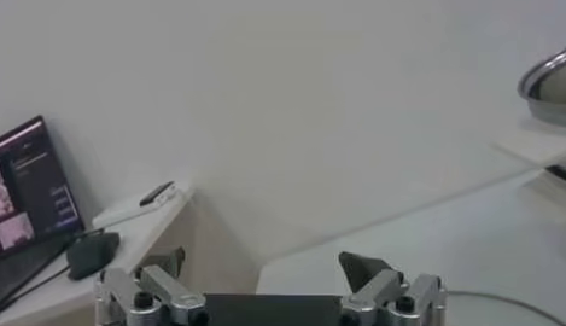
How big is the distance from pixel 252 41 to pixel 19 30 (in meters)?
0.464

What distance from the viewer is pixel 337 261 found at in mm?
690

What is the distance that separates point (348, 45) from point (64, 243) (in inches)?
24.76

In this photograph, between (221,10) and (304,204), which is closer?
(221,10)

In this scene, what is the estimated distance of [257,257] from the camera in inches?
31.68

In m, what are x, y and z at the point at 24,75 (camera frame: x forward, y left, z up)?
(0.750, 0.520, 0.176)

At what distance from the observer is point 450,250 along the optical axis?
593mm

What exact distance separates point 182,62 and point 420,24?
0.408 metres

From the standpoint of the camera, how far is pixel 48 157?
77.1 cm

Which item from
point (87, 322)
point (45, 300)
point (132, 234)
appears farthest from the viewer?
point (87, 322)

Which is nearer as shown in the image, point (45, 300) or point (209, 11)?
point (45, 300)

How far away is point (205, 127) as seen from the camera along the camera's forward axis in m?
0.740

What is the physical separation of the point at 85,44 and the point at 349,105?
506 millimetres

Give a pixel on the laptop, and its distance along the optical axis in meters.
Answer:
(5,197), 0.802 meters

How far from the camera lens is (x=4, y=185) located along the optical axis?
31.37 inches

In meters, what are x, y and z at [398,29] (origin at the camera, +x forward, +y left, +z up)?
(0.658, -0.186, 0.216)

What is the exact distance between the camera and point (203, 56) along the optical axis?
0.703 metres

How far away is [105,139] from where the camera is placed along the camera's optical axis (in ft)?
2.526
